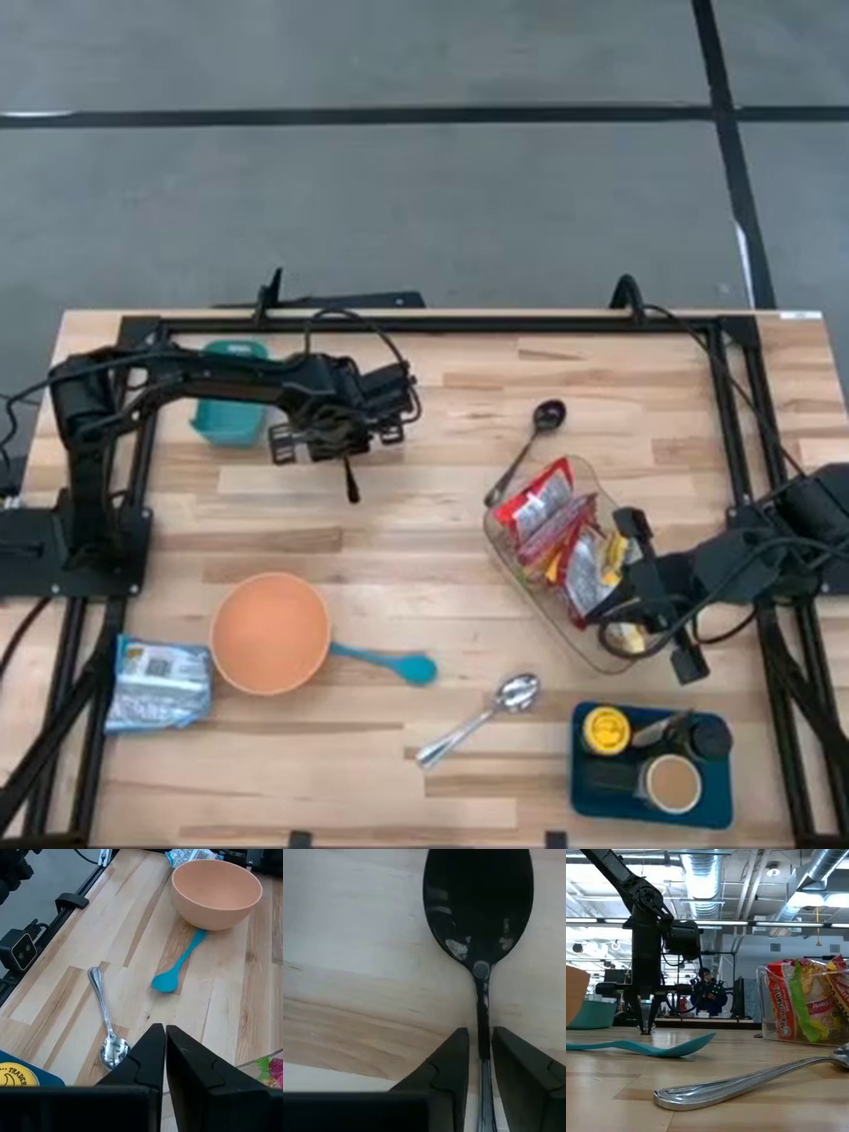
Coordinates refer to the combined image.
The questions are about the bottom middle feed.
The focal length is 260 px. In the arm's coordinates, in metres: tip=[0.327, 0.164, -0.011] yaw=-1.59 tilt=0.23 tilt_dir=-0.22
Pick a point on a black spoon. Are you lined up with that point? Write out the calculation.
Black spoon: at (479, 921)
Where the gripper would land: (484, 1039)
Offset right in the image ≈ -0.003 m
Offset up in the image ≈ 0.048 m
Image right, in the arm's axes = (cos(yaw), sin(yaw)) = (cos(-1.59), sin(-1.59)) = (-0.019, -1.000)
Image up, in the arm's axes = (-sin(yaw), cos(yaw)) = (1.000, -0.019)
Move = offset right * image right + offset up * image up = -0.003 * (-0.019, -1.000) + 0.048 * (1.000, -0.019) = (0.048, 0.002) m
Goal = tip + move = (0.327, 0.164) + (0.048, 0.002) = (0.375, 0.166) m
Distance to move = sqrt(0.048^2 + 0.002^2) = 0.048 m
Lined up (within 0.02 m)? 0.048 >= 0.02, so no
